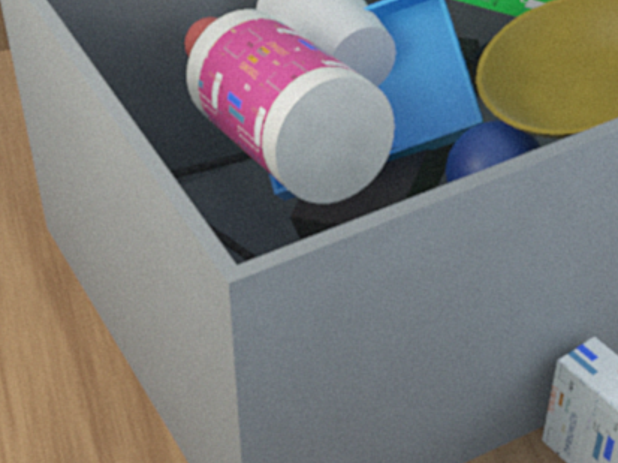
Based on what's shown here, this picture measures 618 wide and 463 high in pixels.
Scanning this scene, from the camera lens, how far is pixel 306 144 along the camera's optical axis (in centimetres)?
70.9

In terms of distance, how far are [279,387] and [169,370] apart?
11.4cm

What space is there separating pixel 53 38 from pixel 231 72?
9.6cm

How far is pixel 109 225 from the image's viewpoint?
75.4 cm

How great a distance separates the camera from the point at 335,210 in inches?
32.18

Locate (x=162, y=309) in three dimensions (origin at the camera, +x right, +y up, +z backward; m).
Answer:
(-0.076, -0.040, -0.713)

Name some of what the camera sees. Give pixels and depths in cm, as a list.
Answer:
- cup (329, 15): 82.4 cm
- bowl (579, 63): 79.6 cm
- bottle (289, 104): 69.8 cm

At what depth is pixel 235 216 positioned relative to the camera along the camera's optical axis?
0.93 metres

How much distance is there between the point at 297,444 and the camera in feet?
2.26

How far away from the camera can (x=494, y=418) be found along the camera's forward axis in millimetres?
772

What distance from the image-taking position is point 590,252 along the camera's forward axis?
2.337 feet

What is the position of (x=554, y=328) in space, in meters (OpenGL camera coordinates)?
(0.133, -0.053, -0.743)

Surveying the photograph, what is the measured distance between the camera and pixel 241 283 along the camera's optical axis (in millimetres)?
592
